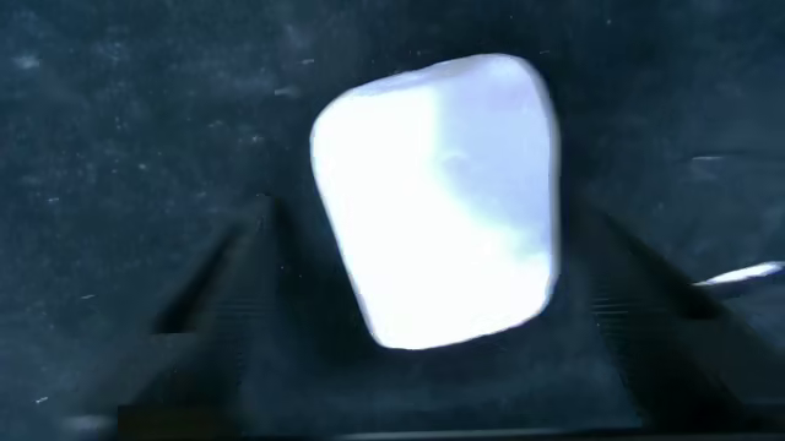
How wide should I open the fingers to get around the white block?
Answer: 6.3 centimeters
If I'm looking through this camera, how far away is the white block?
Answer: 10.3 centimeters
